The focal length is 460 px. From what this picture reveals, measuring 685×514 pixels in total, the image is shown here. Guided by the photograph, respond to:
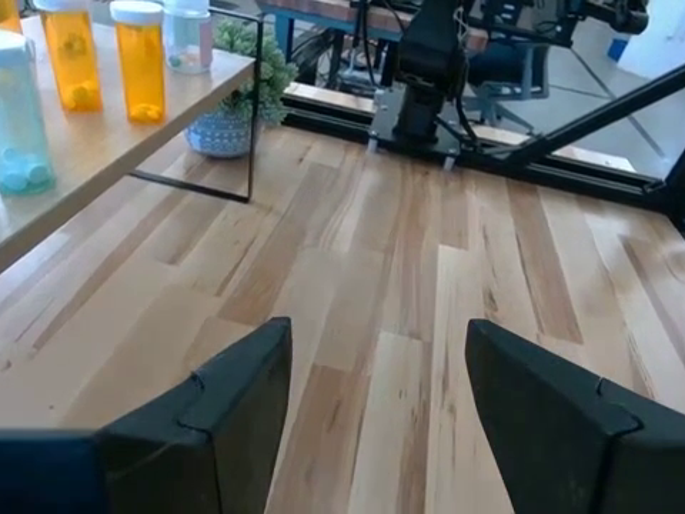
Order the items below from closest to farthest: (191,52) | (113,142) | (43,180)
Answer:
(43,180) → (113,142) → (191,52)

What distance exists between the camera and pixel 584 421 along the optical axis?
0.209ft

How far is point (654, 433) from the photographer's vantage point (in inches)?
2.29

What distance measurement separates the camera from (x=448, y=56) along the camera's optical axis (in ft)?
1.825

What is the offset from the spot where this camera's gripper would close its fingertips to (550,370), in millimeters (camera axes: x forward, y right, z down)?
(-32, 24, -1)

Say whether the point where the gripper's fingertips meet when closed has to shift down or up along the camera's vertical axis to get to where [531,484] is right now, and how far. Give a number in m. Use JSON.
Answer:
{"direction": "down", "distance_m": 0.019}

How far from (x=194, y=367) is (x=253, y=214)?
7.78 inches

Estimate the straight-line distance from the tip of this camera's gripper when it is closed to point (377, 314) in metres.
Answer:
0.281

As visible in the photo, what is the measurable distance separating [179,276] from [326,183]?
0.226m

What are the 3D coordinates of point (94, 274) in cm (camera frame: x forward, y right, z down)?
(37.4, -20.1, 1.5)

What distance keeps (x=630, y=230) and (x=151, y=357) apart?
566mm

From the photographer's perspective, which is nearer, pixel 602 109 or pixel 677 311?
pixel 677 311

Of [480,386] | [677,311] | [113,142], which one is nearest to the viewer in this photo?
[480,386]

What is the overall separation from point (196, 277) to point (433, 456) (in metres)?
0.233

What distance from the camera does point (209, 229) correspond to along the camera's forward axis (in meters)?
0.447

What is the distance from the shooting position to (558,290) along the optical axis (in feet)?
1.491

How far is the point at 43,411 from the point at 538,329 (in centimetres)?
37.7

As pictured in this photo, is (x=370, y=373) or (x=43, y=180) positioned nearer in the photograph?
(x=43, y=180)

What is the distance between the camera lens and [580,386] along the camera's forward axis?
0.072m

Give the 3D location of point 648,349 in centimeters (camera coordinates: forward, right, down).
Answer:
(40.6, 27.3, 8.2)

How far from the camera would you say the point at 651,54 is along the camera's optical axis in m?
3.850

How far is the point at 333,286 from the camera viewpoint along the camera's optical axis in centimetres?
40.8

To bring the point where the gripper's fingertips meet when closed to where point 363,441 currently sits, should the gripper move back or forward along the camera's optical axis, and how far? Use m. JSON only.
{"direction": "forward", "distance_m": 0.185}

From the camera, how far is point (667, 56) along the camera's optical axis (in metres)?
3.783

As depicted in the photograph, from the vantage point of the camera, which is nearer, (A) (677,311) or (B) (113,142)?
(B) (113,142)

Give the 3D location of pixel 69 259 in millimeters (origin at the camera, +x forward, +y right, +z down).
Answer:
(385, -228, 2)

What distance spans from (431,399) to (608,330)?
0.202m
